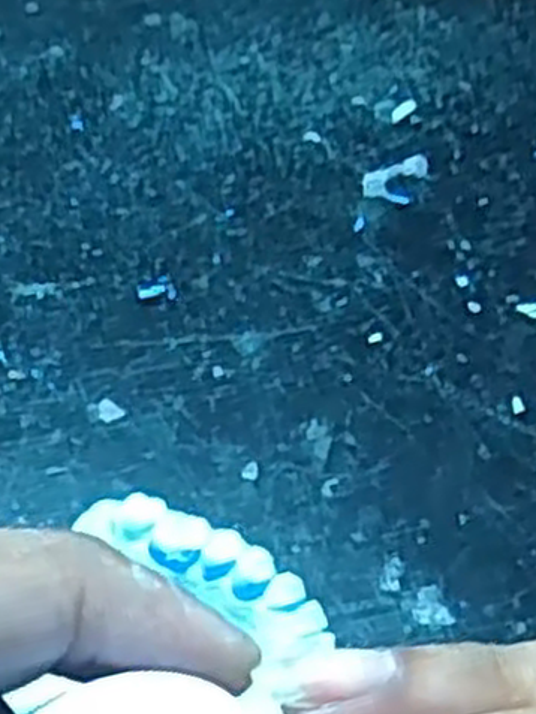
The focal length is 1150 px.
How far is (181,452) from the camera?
0.266 m

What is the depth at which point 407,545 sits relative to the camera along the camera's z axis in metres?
0.256

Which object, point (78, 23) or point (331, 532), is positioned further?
point (78, 23)

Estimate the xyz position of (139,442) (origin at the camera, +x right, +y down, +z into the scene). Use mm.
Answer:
(-30, 20, 268)

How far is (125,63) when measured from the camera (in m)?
0.357

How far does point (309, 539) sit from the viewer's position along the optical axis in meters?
0.254

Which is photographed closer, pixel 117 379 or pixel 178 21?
pixel 117 379

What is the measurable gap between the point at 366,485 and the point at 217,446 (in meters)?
0.036

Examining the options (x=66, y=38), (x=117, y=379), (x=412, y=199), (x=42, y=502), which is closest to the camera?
(x=42, y=502)

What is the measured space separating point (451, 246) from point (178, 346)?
8.1 cm

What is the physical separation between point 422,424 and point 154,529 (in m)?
0.082

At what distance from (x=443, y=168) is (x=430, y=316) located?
2.14 inches

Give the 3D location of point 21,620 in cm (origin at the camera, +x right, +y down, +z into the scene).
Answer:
(-2.4, 2.6, 11.0)

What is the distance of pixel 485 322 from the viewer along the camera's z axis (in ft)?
0.983

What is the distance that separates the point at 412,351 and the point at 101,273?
0.082m

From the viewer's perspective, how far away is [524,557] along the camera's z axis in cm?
25.6

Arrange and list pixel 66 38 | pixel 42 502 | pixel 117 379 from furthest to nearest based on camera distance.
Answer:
1. pixel 66 38
2. pixel 117 379
3. pixel 42 502

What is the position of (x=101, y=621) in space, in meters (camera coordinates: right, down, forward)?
(-0.017, 0.027, 0.116)

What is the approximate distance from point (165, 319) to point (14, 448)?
0.054m

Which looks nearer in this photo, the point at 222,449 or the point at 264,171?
the point at 222,449

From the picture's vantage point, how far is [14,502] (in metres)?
0.253

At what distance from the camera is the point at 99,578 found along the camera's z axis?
0.116m

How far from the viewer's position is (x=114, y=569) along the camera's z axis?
0.118m
